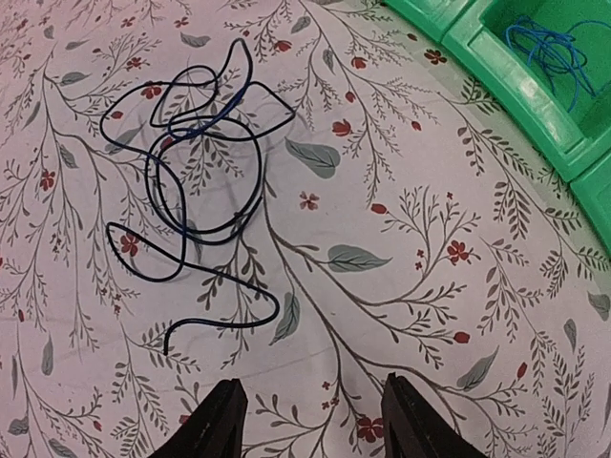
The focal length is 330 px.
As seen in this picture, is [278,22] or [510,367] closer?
[510,367]

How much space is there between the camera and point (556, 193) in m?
0.180

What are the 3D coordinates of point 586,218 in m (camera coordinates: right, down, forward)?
(0.204, -0.007, 0.176)

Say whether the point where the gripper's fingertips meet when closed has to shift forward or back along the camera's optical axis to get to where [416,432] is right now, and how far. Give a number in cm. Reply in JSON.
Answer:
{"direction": "back", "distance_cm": 3.0}

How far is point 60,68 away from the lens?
0.643ft

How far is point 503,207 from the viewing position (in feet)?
0.576

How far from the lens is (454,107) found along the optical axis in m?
0.192

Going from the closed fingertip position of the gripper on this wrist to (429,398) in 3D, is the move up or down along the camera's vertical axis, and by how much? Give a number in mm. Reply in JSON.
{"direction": "down", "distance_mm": 38}

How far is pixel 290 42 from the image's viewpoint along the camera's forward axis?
20.1cm

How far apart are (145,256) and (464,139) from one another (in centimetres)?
20.2

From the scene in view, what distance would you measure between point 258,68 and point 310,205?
3.97 inches

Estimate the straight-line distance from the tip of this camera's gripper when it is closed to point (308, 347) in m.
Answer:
0.061

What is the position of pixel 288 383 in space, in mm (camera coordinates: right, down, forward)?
(-9, 77, 149)

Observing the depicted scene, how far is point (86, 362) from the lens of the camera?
14.5 cm

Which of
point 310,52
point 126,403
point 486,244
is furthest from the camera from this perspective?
point 310,52

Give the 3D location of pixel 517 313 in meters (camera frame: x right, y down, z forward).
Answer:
(0.124, 0.051, 0.160)

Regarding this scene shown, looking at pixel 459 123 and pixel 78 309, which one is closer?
pixel 78 309

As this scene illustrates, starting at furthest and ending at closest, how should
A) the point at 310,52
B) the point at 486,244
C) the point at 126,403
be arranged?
the point at 310,52
the point at 486,244
the point at 126,403

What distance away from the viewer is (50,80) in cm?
19.3

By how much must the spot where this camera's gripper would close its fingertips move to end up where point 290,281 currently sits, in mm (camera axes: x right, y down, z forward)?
(-9, -25, 68)

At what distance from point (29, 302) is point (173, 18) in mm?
232

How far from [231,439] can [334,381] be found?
0.254 feet

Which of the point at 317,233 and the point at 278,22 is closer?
the point at 317,233

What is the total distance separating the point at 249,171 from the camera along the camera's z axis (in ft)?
0.576

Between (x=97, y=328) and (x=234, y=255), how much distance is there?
9.2 centimetres

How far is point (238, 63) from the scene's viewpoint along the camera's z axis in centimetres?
19.5

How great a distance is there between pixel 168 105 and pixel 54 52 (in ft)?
0.525
